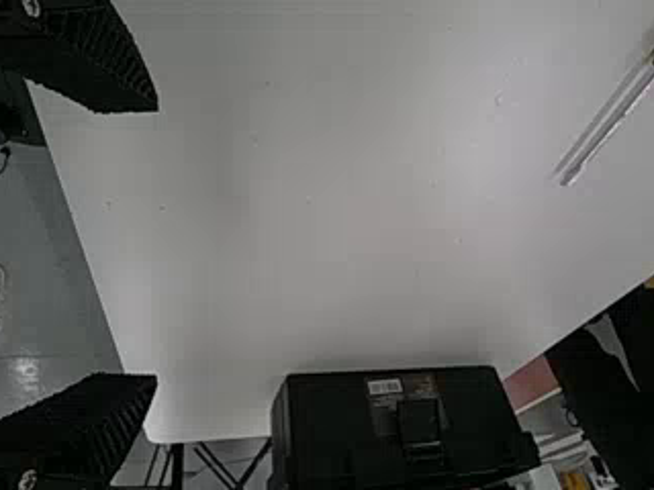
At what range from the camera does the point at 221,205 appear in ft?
1.04

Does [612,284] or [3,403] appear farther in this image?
[3,403]

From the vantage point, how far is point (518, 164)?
32.8cm

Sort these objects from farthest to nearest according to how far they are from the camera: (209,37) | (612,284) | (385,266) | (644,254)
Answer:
(612,284) > (644,254) > (385,266) > (209,37)

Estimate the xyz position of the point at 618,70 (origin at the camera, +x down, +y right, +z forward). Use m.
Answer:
(-0.108, 0.179, 0.271)

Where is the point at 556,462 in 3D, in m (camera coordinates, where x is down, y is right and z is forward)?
(3.530, 3.721, 7.165)

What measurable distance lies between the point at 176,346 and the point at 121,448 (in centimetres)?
35.7

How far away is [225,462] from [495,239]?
368.9cm

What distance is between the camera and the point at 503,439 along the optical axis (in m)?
0.60

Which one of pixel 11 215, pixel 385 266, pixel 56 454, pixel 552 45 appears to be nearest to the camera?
pixel 56 454

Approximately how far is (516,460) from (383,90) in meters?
0.55

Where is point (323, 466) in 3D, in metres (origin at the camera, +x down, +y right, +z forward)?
(0.264, -0.004, 0.526)

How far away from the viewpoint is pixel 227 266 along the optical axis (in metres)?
0.38

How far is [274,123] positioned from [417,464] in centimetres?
47.3

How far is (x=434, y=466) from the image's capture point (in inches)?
21.95

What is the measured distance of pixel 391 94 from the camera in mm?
262

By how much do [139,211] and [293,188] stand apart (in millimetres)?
109

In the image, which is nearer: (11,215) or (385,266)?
(385,266)

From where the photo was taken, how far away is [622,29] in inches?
9.80

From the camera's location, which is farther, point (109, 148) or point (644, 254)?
point (644, 254)

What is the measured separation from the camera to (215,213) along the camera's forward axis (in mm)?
324

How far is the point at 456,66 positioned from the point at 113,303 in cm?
34.3

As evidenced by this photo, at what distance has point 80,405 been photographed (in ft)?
0.47
